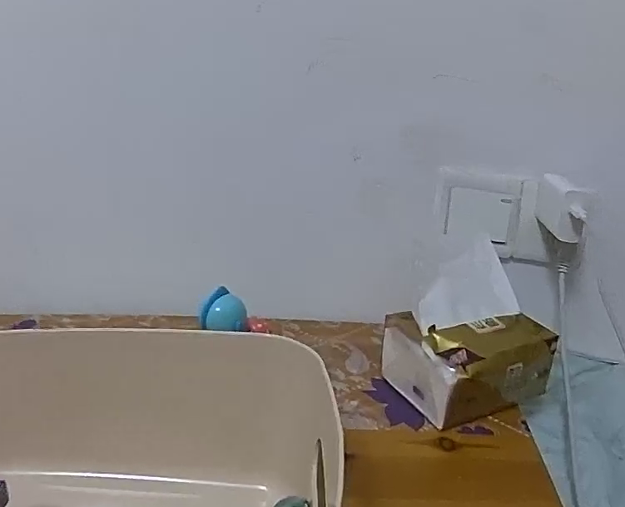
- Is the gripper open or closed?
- No gripper is visible.
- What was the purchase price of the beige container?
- The price of the beige container cannot be determined from the photo.
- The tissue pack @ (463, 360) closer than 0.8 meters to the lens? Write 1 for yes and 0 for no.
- 1
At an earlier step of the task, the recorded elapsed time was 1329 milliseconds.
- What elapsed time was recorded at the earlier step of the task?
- The elapsed time recorded at the earlier step was 1329 milliseconds.
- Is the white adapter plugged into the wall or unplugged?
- The white adapter is plugged into the wall.
